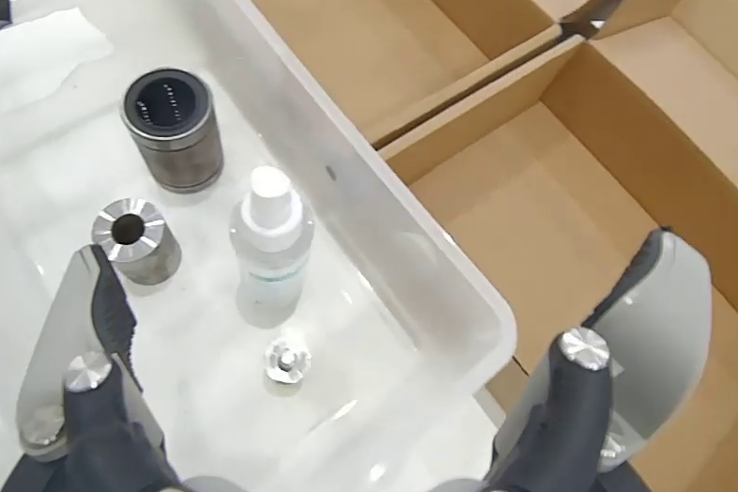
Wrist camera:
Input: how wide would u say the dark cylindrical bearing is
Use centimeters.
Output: ~4.7 cm
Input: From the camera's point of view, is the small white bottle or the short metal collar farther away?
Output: the short metal collar
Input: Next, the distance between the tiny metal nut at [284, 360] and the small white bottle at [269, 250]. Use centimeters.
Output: ~10.0 cm
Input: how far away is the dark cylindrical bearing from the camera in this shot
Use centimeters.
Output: ~25.5 cm
